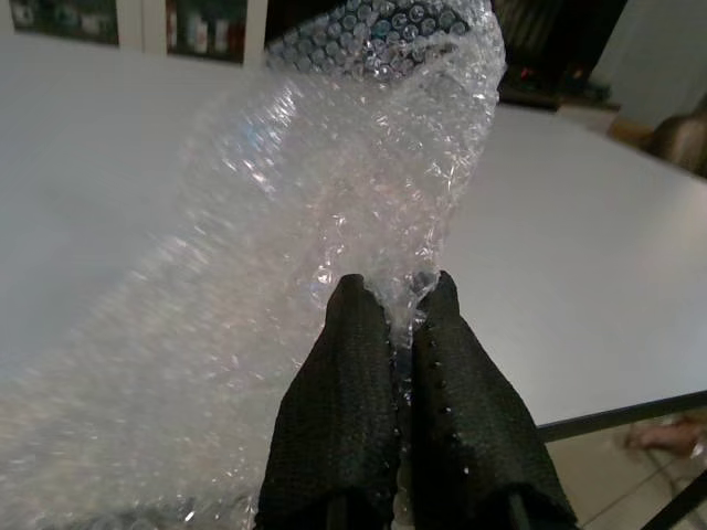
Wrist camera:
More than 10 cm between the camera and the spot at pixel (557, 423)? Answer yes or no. yes
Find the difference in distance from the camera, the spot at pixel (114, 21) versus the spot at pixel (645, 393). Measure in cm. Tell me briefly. 94.5 cm more distance.
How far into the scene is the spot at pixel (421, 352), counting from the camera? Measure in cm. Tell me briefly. Around 6.7 cm.
